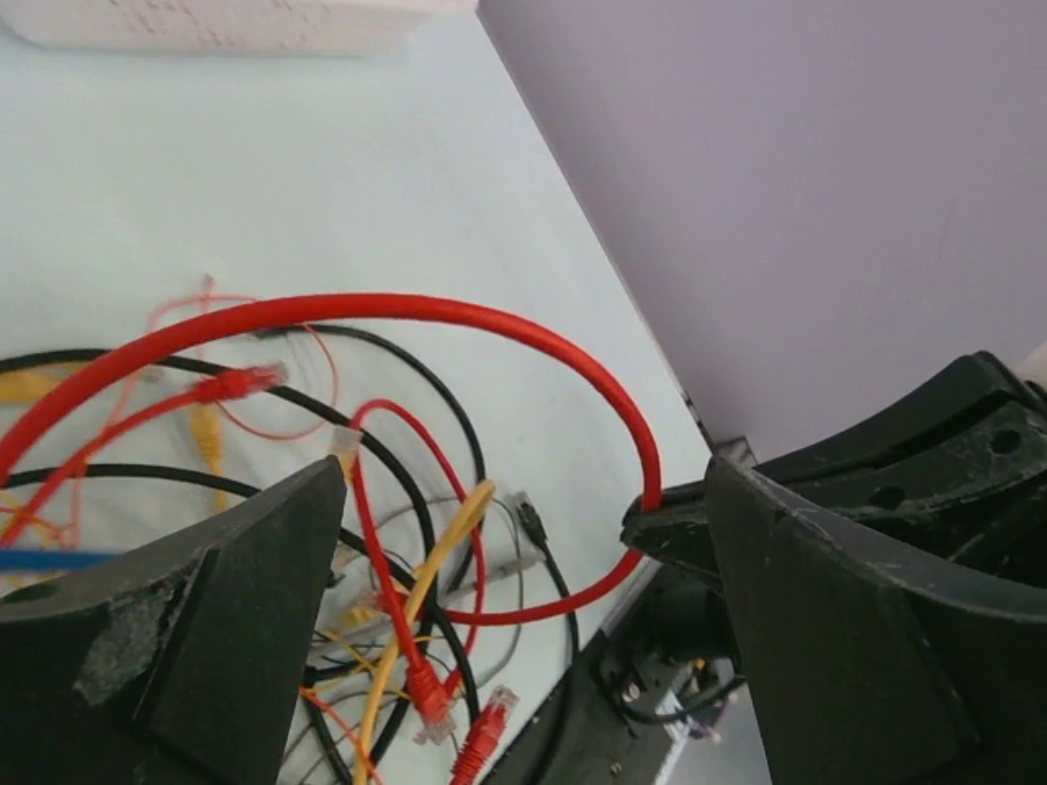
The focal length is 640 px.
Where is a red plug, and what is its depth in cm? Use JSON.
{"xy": [238, 383], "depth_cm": 30.3}
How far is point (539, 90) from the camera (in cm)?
77.7
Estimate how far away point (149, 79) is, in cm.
39.8
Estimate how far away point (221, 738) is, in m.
0.091
